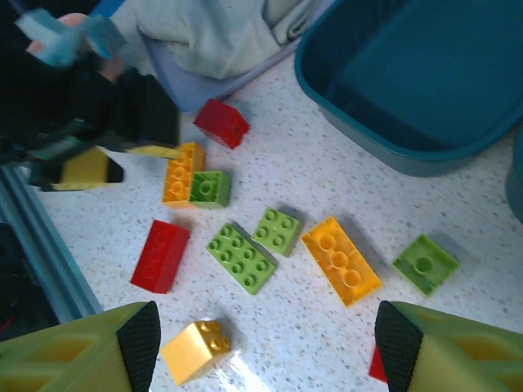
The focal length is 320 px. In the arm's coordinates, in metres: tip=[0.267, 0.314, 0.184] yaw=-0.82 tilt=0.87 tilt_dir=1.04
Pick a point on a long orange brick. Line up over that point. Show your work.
Long orange brick: pixel (341, 262)
Where the gripper would land: (341, 319)
Offset right in the image ≈ 0.006 m
Offset up in the image ≈ 0.041 m
Image right, in the arm's axes = (cos(yaw), sin(yaw)) = (cos(-0.82), sin(-0.82)) = (0.682, -0.731)
Image up, in the arm's axes = (-sin(yaw), cos(yaw)) = (0.731, 0.682)
Move = offset right × image right + offset up × image up = 0.006 × (0.682, -0.731) + 0.041 × (0.731, 0.682) = (0.034, 0.024) m
Target = tip + move = (0.267, 0.314) + (0.034, 0.024) = (0.301, 0.338) m
Length of the move = √(0.034² + 0.024²) = 0.042 m
Lined up to begin with (within 0.02 m)? 0.042 ≥ 0.02, so no
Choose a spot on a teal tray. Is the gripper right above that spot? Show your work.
Teal tray: pixel (425, 65)
Where the gripper would land: (341, 319)
Offset right in the image ≈ 0.095 m
Offset up in the image ≈ 0.211 m
Image right, in the arm's axes = (cos(yaw), sin(yaw)) = (cos(-0.82), sin(-0.82)) = (0.682, -0.731)
Image up, in the arm's axes = (-sin(yaw), cos(yaw)) = (0.731, 0.682)
Move = offset right × image right + offset up × image up = 0.095 × (0.682, -0.731) + 0.211 × (0.731, 0.682) = (0.219, 0.074) m
Target = tip + move = (0.267, 0.314) + (0.219, 0.074) = (0.486, 0.388) m
Length of the move = √(0.219² + 0.074²) = 0.231 m
Lined up (within 0.02 m)? 0.231 ≥ 0.02, so no
